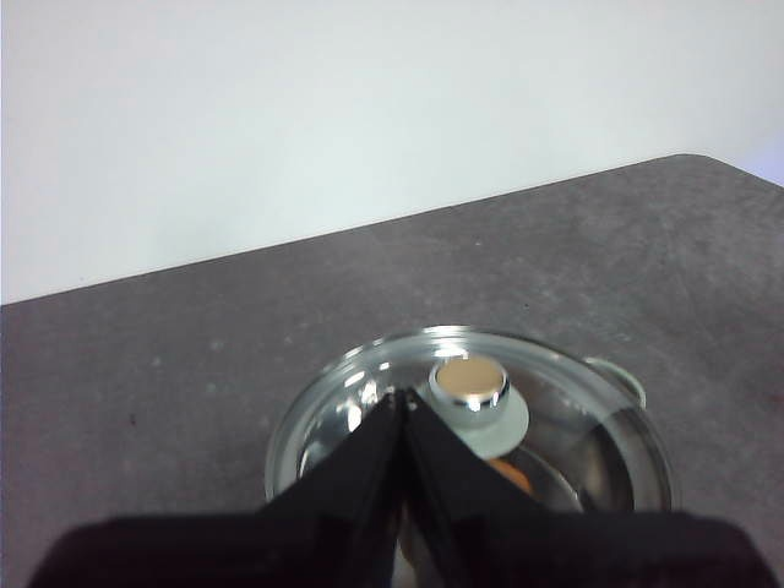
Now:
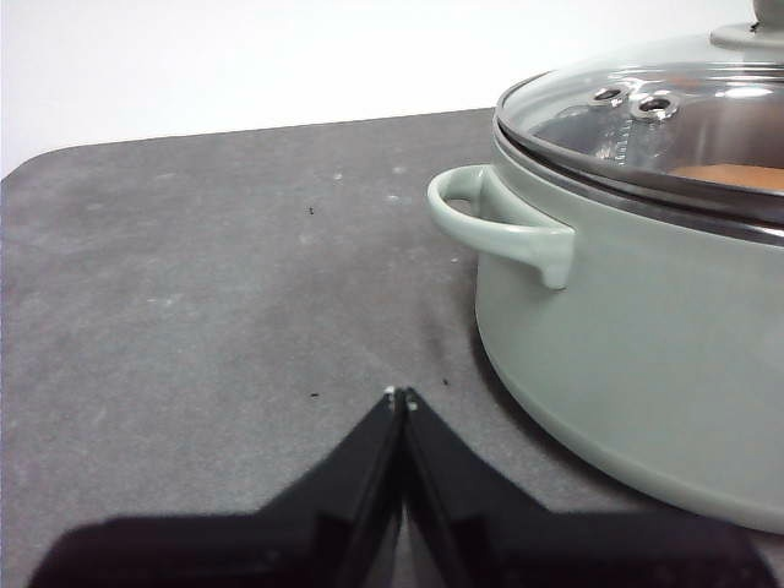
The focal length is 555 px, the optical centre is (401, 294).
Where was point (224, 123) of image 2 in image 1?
[30, 294]
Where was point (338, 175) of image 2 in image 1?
[157, 363]
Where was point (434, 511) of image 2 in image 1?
on the gripper
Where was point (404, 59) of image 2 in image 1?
[212, 214]
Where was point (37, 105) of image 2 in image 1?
out of view
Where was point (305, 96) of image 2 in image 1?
[115, 257]
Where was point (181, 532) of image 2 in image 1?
on the gripper
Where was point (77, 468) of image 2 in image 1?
out of view
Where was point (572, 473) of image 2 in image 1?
out of view
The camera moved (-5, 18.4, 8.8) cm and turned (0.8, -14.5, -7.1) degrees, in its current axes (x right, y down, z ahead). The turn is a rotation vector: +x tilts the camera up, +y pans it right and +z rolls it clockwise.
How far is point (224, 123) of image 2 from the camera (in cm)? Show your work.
Same point in image 1: (30, 294)
Lens distortion: small
Without the rotation = (30, 294) rotated by (-0.8, 14.5, 7.1) degrees = (209, 269)
Parallax in y = 269 − 123 = 146 px
Pixels from centre = 269 − 294 = -25 px
Depth = (focal length × move down − pixels from centre × move ahead) / parallax = (555 × 18.4 − (-25) × 8.8) / 146 = (10212 − (-220)) / 146 = 10432 / 146 = 71.5 cm
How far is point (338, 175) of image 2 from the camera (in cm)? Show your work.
Same point in image 1: (157, 363)
Lens distortion: small
Without the rotation = (157, 363) rotated by (-0.8, 14.5, 7.1) degrees = (304, 345)
Parallax in y = 345 − 175 = 170 px
Pixels from centre = 345 − 294 = 51 px
Depth = (focal length × move down − pixels from centre × move ahead) / parallax = (555 × 18.4 − 51 × 8.8) / 170 = (10212 − 448.8) / 170 = 9763.2 / 170 = 57.4 cm
